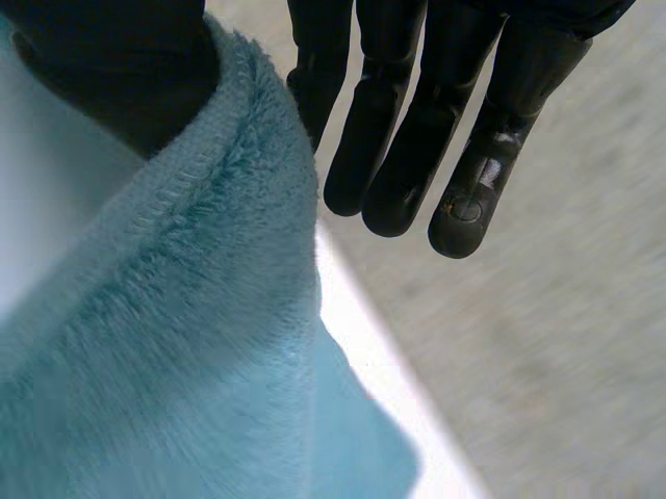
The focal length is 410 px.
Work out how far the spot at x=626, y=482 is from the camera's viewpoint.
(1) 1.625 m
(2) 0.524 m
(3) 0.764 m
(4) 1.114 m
2

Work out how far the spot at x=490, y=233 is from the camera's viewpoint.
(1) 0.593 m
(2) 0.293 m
1

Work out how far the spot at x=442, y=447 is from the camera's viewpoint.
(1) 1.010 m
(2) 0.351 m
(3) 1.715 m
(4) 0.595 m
4

